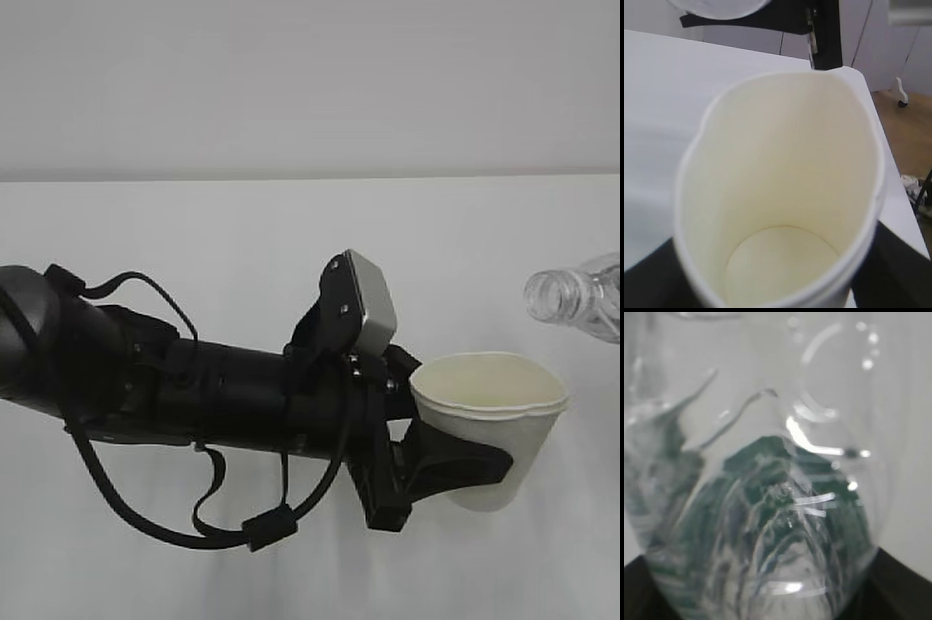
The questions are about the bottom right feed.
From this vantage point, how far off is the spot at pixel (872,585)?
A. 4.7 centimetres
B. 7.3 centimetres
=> B
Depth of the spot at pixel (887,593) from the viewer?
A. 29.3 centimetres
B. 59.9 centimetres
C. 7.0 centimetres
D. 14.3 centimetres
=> C
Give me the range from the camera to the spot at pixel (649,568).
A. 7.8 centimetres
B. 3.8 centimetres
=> A
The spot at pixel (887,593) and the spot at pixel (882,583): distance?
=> 0.4 centimetres.
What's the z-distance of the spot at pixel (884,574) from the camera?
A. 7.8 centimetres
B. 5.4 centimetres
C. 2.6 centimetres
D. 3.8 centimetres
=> A
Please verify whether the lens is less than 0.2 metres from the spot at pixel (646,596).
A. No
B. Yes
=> B
